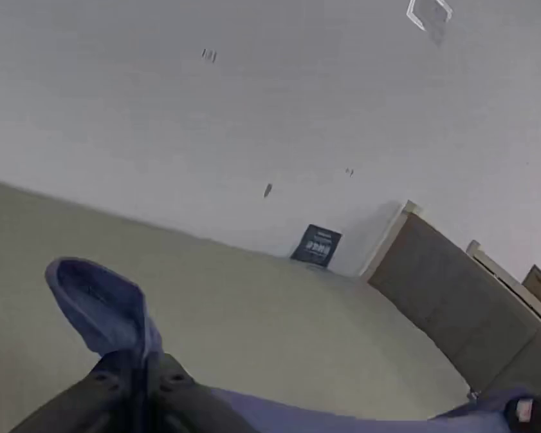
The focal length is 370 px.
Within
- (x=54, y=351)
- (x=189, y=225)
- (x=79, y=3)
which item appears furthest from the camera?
(x=189, y=225)

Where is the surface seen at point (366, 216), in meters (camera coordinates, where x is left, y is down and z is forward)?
(-0.376, 0.000, 1.411)

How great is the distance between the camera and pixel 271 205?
116.5cm

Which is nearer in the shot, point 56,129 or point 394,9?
point 56,129

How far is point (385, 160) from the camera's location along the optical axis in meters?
1.326

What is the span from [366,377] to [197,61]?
2.793ft

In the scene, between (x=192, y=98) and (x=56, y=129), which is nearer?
(x=56, y=129)

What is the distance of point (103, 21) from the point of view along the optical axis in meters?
0.690

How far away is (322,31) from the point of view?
3.186ft

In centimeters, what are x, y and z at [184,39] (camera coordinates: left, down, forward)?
(18.5, -43.1, 80.5)

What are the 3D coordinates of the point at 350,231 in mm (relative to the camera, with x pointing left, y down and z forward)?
(-309, 57, 1406)

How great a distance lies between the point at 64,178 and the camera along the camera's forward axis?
0.811 metres

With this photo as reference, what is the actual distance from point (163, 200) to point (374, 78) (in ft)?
2.546

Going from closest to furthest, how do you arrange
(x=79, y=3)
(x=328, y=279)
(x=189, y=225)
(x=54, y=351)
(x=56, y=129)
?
(x=54, y=351), (x=79, y=3), (x=56, y=129), (x=189, y=225), (x=328, y=279)

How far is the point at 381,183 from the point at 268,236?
491 millimetres

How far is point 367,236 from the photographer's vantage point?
145.8cm

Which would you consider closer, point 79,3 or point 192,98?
point 79,3

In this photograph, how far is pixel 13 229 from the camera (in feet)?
1.906

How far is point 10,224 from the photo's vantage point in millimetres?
591

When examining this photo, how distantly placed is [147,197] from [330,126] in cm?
60.1

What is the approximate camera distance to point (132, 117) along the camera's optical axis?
831 millimetres

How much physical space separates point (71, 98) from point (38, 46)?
15.0cm

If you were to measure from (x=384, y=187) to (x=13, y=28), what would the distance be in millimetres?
1304
